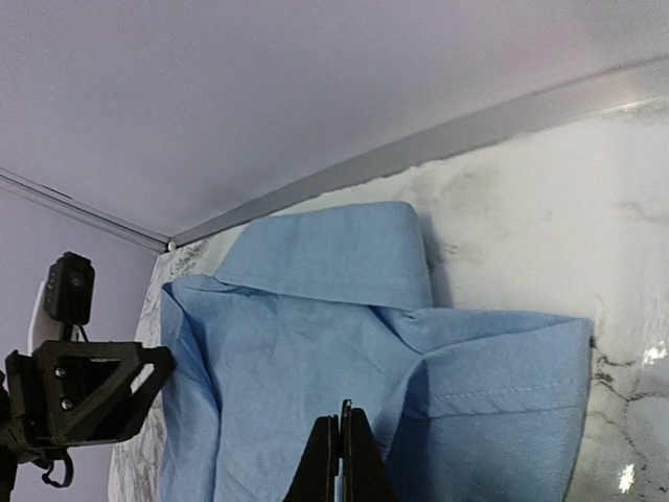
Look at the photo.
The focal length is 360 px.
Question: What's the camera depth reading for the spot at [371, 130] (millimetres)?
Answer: 179 mm.

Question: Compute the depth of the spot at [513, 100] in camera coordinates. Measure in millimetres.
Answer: 123 mm.

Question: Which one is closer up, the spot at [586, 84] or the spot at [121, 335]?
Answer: The spot at [586, 84].

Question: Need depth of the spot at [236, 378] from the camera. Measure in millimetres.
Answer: 185 mm.

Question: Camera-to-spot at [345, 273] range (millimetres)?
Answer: 133 mm.

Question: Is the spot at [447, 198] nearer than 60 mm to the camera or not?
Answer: No.

